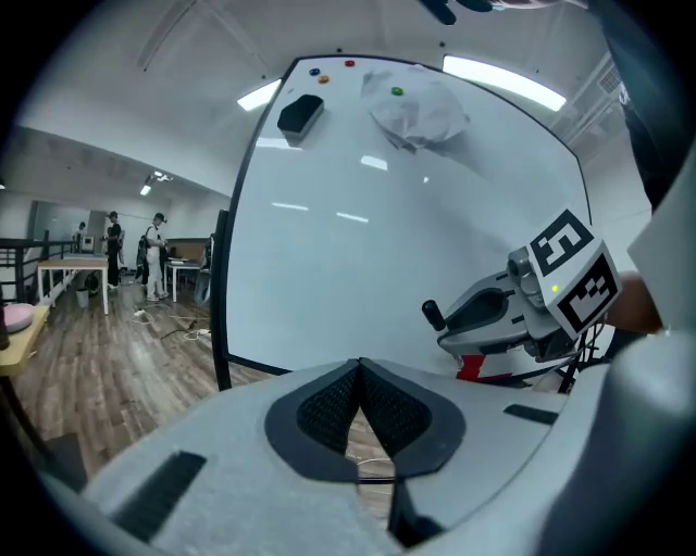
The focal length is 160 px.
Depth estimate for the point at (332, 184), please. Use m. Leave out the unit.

0.290

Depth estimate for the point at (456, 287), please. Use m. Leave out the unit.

0.292

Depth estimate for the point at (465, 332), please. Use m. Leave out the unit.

0.155

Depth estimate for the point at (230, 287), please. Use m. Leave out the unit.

0.303

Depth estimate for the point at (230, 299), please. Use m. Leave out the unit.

0.304

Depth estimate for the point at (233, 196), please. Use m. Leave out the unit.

0.292

